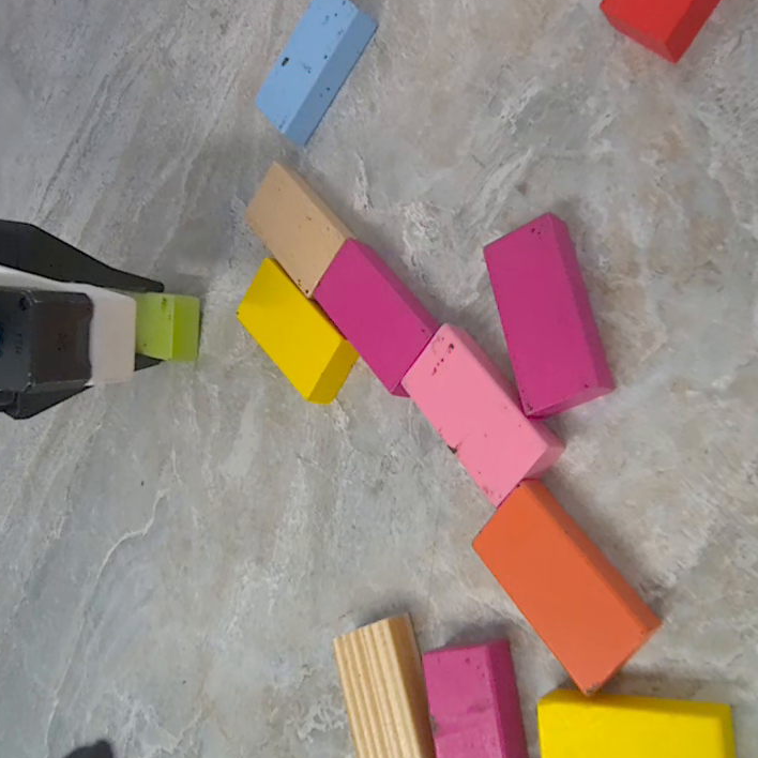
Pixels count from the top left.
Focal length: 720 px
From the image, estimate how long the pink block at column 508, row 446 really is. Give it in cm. My estimate is 6 centimetres.
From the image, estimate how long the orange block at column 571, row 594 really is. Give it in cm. My estimate is 6 centimetres.
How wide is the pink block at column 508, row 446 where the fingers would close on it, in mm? About 31 millimetres, judging by the image.
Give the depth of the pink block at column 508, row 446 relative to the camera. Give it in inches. The pink block at column 508, row 446 sits about 10 inches away.
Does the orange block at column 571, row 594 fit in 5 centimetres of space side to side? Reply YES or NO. YES
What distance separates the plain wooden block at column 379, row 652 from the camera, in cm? It's 27 centimetres away.
